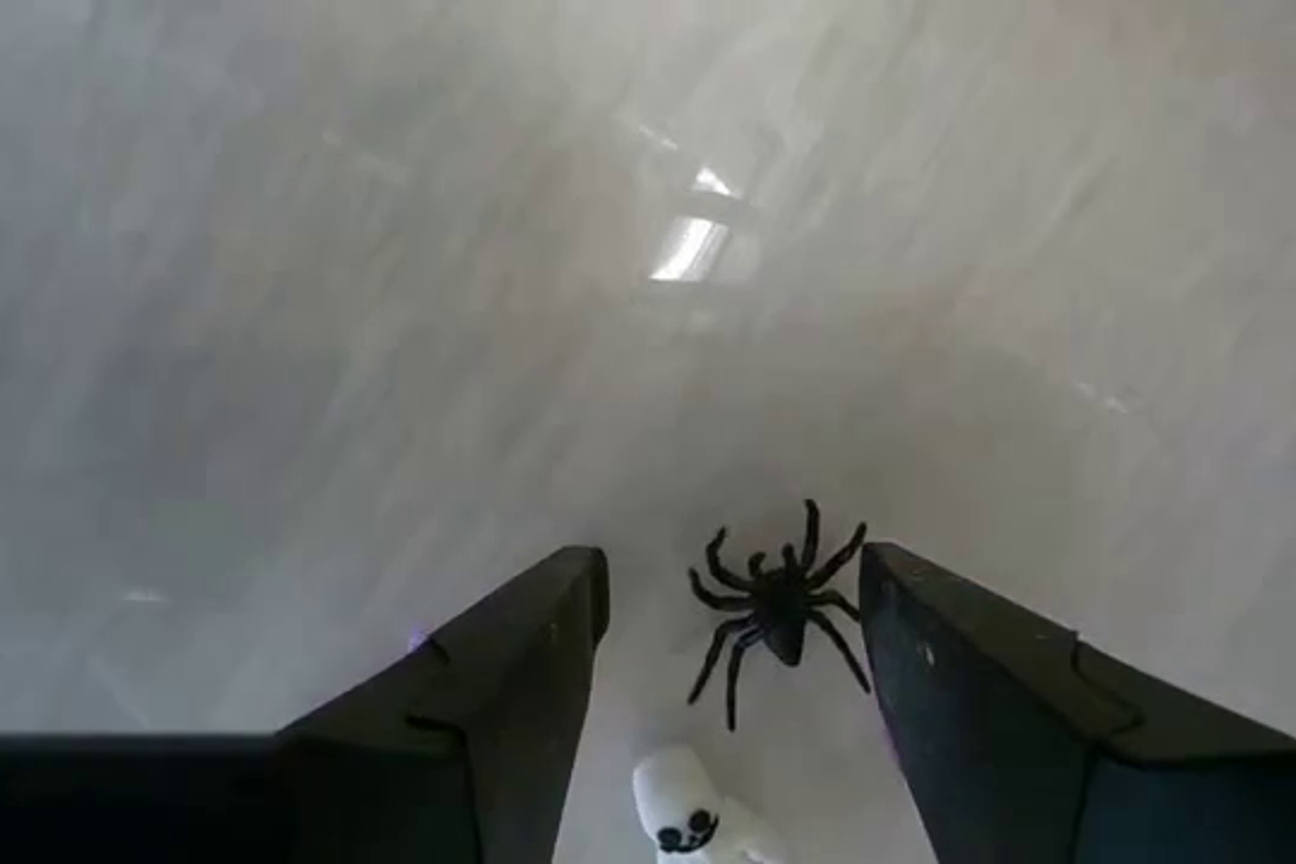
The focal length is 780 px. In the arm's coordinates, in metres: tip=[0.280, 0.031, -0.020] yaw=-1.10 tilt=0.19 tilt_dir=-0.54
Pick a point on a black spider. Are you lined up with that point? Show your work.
Black spider: pixel (774, 598)
Going straight down, the gripper lands at: (726, 575)
Offset right in the picture: about 0.004 m
Offset up in the picture: about 0.001 m
Picture right, in the arm's axes = (cos(yaw), sin(yaw)) = (cos(-1.10), sin(-1.10)) = (0.454, -0.891)
Picture up, in the arm's axes = (-sin(yaw), cos(yaw)) = (0.891, 0.454)
Move = offset right * picture right + offset up * picture up = 0.004 * (0.454, -0.891) + 0.001 * (0.891, 0.454) = (0.003, -0.003) m
Goal = tip + move = (0.280, 0.031) + (0.003, -0.003) = (0.283, 0.028) m
Distance to move = sqrt(0.003^2 + (-0.003)^2) = 0.004 m
Lined up (within 0.02 m)? 0.004 < 0.02, so yes
